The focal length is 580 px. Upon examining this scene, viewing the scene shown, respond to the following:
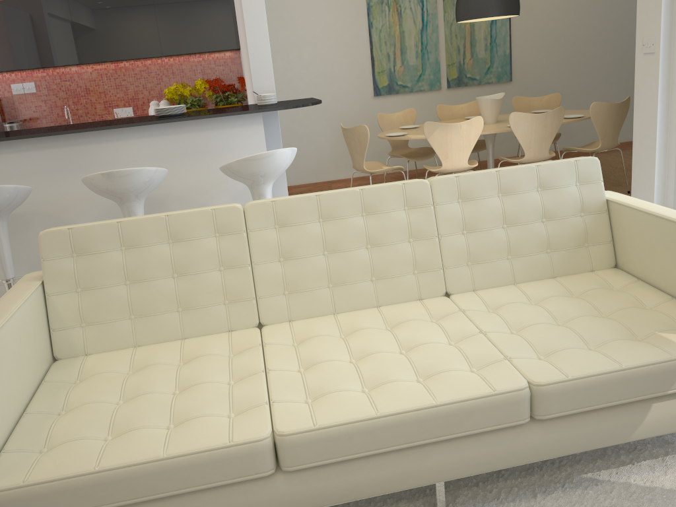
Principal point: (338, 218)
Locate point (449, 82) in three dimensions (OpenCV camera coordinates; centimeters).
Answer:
(134, -163, 698)

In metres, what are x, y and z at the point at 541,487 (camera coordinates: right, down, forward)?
(0.68, 0.89, 1.94)

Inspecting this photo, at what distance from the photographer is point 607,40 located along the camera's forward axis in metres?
7.23

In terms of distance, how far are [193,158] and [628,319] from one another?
8.50 feet

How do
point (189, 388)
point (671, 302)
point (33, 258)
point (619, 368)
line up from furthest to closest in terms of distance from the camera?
point (33, 258), point (671, 302), point (189, 388), point (619, 368)

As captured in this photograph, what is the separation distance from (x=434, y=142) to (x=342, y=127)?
3.04 feet

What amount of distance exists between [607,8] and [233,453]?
7320mm

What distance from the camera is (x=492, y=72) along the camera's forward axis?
705 cm

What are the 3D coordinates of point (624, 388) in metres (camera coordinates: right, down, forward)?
(0.89, 0.53, 1.81)

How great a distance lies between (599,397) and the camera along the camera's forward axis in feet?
5.91

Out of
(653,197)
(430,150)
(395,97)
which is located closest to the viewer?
(653,197)

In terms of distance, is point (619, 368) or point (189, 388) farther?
point (189, 388)

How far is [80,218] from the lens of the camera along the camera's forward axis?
11.8 feet

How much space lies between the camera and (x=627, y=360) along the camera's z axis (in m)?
1.84

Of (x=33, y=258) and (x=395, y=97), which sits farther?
(x=395, y=97)

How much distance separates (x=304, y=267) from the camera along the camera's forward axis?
2363 millimetres

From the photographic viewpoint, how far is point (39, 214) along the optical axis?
3558 mm

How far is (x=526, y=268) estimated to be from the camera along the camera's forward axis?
250 cm

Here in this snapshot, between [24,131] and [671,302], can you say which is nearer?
[671,302]

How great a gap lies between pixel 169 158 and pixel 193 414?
2155mm

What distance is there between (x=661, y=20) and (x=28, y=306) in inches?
163

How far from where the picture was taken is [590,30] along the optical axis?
716 cm

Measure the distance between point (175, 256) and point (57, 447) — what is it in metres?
0.81
